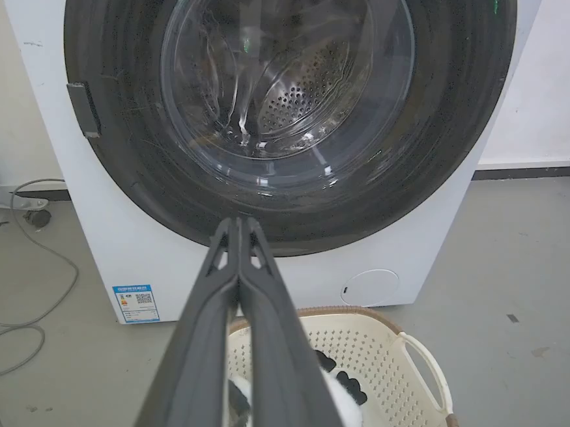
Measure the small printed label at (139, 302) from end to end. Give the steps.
True span ≈ 7.1 cm
Endpoints: (120, 308), (154, 299)
Span in the image = √((154 - 120)² + (308 - 299)²) = 35 px
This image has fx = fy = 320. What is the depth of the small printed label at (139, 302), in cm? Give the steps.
Distance = focal length × true span / span in the image = 320 × 7.1 / 35 = 64.9 cm
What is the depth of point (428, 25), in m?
0.34
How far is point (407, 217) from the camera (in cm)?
52.9
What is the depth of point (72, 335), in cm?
66.6
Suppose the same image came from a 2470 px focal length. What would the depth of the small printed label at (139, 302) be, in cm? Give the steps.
Distance = focal length × true span / span in the image = 2470 × 7.1 / 35 = 501.1 cm
